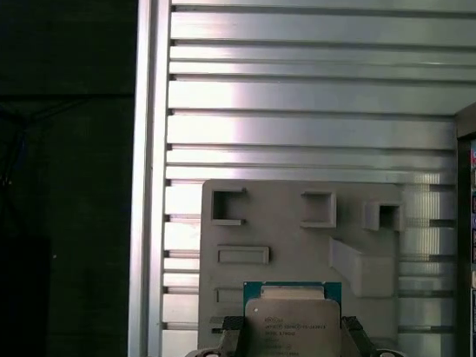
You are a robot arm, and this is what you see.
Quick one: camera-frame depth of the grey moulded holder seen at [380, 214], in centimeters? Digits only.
37.0
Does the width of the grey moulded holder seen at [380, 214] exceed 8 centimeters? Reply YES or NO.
NO
